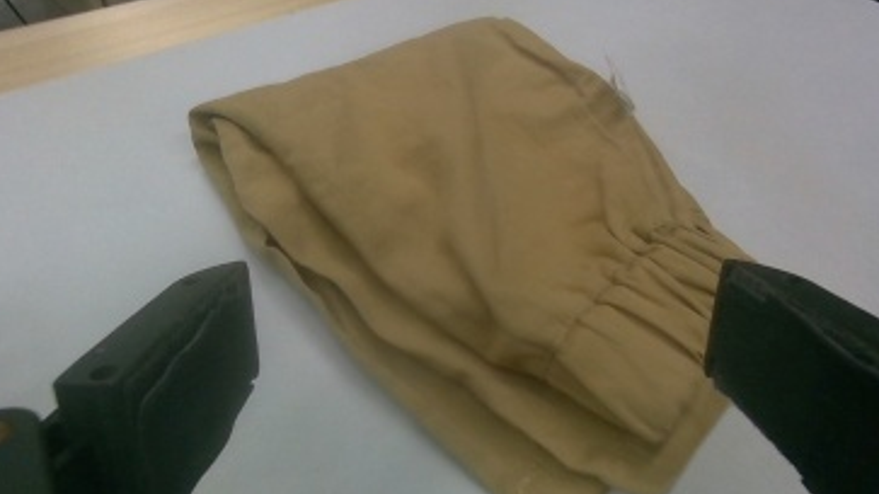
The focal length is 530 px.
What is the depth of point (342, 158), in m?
0.210
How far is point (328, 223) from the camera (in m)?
0.202
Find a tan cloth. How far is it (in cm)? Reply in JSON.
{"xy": [446, 180], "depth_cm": 20.6}
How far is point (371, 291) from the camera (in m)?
0.188
